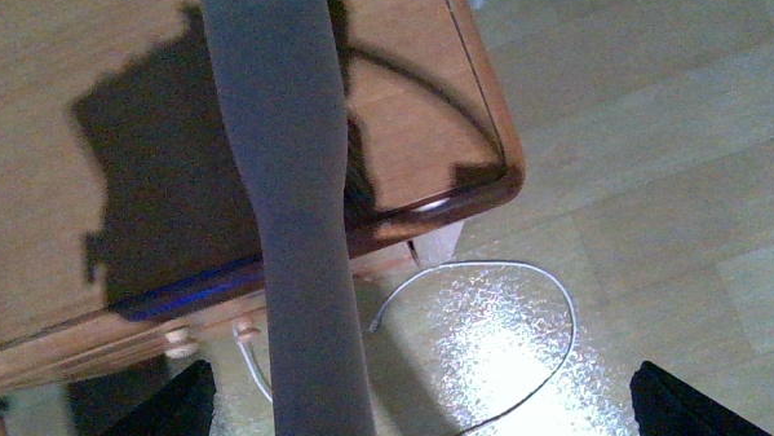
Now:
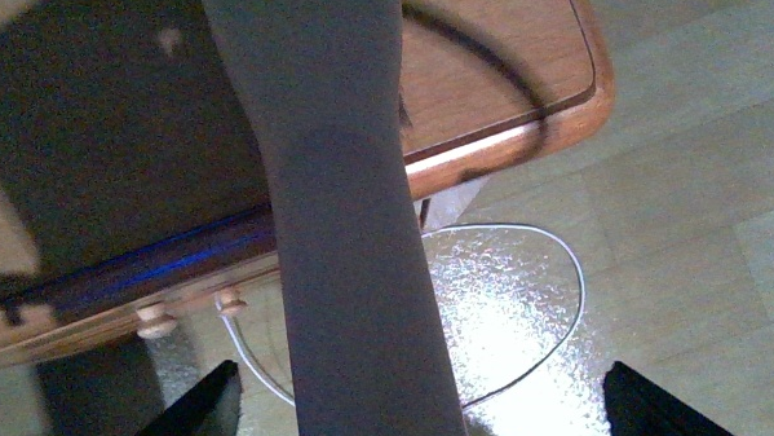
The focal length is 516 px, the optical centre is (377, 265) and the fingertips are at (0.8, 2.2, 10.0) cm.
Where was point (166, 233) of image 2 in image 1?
[193, 271]
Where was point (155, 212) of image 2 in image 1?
[187, 256]
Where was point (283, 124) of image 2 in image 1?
[268, 203]
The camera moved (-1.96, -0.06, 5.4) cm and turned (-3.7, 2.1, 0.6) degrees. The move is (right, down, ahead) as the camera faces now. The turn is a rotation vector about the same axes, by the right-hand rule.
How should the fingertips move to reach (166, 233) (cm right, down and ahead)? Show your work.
In image 1: (193, 271)
Lens distortion: small
Corrected for the turn = (193, 271) rotated by (3.7, -2.1, -0.6) degrees = (171, 240)
Parallax in y = 240 − 233 = 7 px, too small to triangulate
Estimated depth ≈ 16.1 cm
Right of the camera = (x − centre x) × depth / focal length = (166 − 377) × 16.1 / 516 = -6.6 cm
Down from the camera = (y − centre y) × depth / focal length = (233 − 265) × 16.1 / 516 = -1.0 cm
From the fingertips = (right, down, depth) − fingertips = (-6.6, -1.0, 16.1) − (0.8, 2.2, 10.0) = (-7.4, -3.2, 6.1) cm
Is that point where the fingertips would close? no
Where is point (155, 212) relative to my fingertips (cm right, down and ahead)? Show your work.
In image 1: (187, 256)
Lens distortion: small
Corrected for the turn = (187, 256) rotated by (3.7, -2.1, -0.6) degrees = (164, 224)
Parallax in y = 224 − 212 = 12 px
Pixels from centre = 224 − 265 = -41 px
Depth = (focal length × move down − pixels from centre × move ahead) / parallax = (516 × (-0.06) − (-41) × 5.4) / 12 = (-30.96 − (-221.4)) / 12 = 190.44 / 12 = 15.9 cm
Right of the camera = (x − centre x) × depth / focal length = (155 − 377) × 15.9 / 516 = -6.8 cm
Down from the camera = (y − centre y) × depth / focal length = (212 − 265) × 15.9 / 516 = -1.6 cm
From the fingertips = (right, down, depth) − fingertips = (-6.8, -1.6, 15.9) − (0.8, 2.2, 10.0) = (-7.6, -3.8, 5.9) cm
Is that point where the fingertips would close? no
